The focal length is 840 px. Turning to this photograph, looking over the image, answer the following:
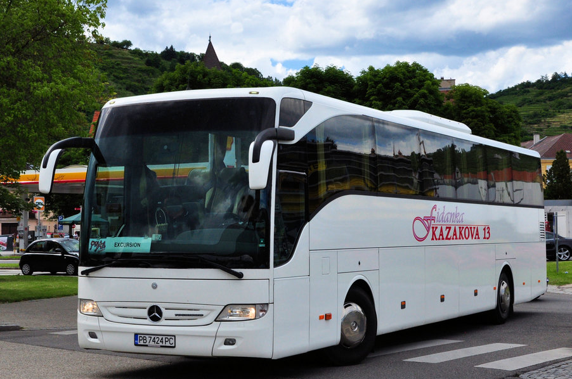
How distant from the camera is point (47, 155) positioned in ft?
30.5

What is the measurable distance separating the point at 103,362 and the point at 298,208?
3387 millimetres

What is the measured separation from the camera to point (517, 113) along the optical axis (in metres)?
57.8

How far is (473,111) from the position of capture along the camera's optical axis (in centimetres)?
5565

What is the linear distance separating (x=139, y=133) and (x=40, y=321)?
8374mm

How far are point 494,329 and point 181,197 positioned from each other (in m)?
8.24

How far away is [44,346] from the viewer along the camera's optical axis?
12.3 m

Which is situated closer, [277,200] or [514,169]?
[277,200]

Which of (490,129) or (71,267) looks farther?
(490,129)

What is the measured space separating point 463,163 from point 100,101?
26.4 metres

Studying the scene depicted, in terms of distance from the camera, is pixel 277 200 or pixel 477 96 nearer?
pixel 277 200

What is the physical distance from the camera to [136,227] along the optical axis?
29.3ft

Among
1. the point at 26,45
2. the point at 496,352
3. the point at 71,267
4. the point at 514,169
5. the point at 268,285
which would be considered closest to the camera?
the point at 268,285

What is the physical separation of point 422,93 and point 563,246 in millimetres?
14729

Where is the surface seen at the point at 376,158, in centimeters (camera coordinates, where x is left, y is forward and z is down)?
(-121, 1123, -41)

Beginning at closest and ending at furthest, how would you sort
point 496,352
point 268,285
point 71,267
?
point 268,285 < point 496,352 < point 71,267

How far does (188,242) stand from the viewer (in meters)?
8.70

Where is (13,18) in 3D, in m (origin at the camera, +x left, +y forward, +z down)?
(6.63, 20.20, -4.18)

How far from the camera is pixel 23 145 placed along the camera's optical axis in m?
21.3

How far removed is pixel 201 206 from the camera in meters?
8.69

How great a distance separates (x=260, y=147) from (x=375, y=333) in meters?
3.75

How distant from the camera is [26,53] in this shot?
69.8ft

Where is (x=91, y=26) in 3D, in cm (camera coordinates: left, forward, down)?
(519, 2214, -435)
